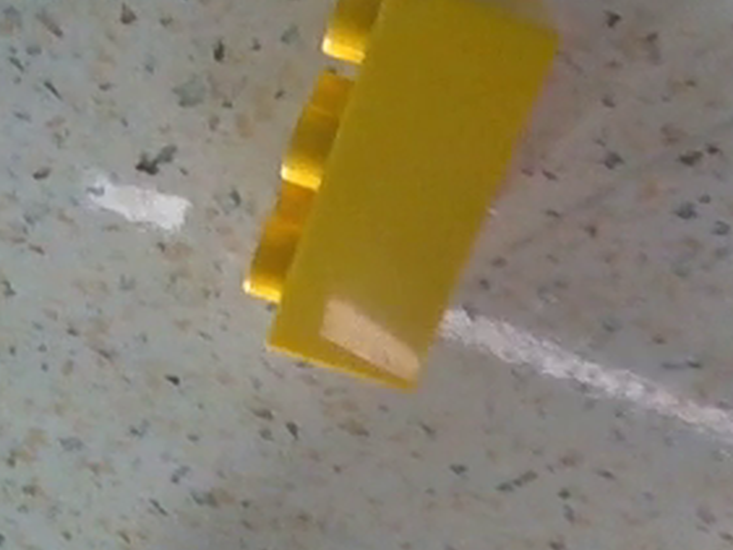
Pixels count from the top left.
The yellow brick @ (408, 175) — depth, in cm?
11.5
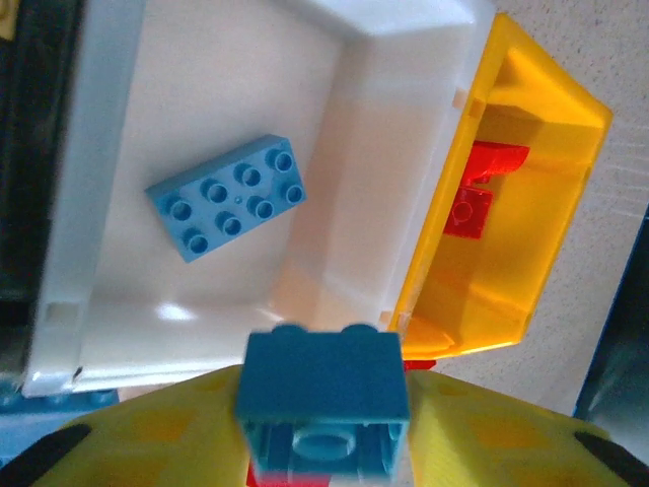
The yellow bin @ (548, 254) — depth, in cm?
22.6
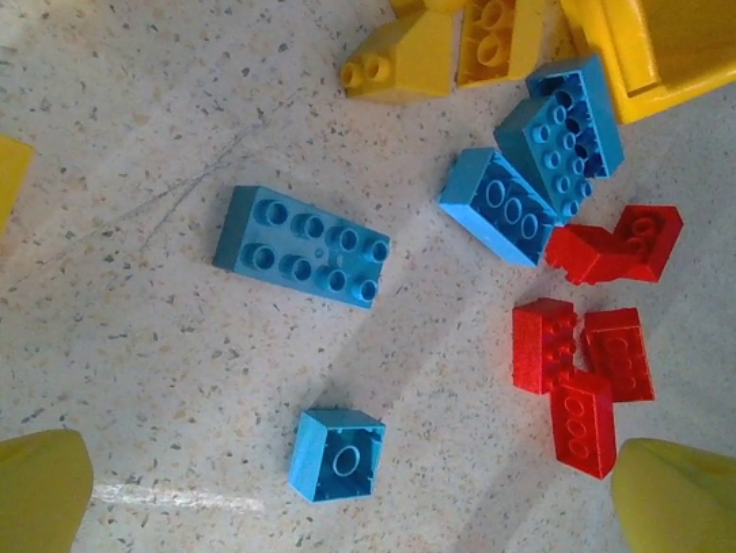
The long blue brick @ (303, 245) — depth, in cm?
19.5
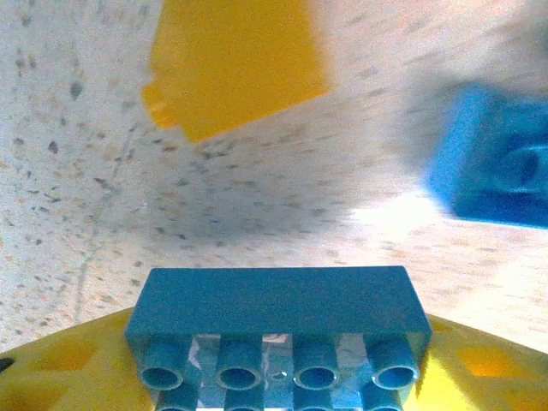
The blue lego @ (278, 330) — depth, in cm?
6.7
